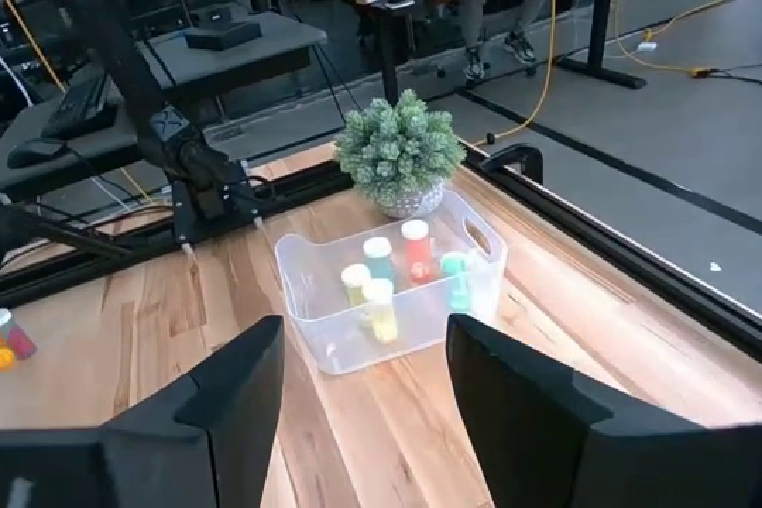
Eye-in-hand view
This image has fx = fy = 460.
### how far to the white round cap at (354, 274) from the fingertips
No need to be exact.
0.31 m.

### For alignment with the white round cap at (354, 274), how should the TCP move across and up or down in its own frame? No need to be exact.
Right by 0.01 m; down by 0.11 m.

